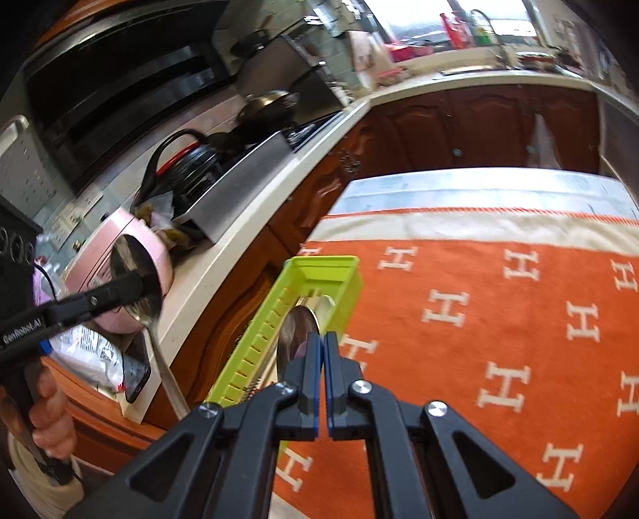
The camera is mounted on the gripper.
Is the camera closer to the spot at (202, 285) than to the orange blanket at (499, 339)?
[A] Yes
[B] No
B

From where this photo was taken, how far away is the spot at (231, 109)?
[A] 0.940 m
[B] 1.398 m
A

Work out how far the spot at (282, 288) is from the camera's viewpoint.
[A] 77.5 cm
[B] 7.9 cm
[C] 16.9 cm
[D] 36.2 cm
D

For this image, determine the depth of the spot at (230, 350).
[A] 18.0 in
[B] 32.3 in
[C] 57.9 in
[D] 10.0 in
A

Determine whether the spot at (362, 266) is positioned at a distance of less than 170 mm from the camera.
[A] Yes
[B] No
B

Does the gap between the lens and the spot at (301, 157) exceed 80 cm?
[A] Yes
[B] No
B

